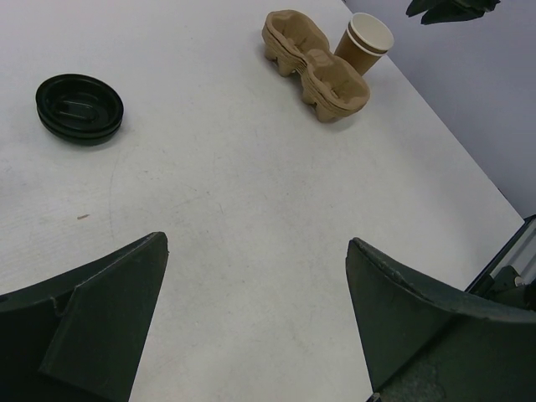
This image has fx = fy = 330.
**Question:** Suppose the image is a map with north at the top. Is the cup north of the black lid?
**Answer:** yes

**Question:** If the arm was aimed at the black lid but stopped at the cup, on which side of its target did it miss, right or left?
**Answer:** right

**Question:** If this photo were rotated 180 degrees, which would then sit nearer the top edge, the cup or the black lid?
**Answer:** the black lid

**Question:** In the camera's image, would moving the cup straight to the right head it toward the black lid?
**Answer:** no

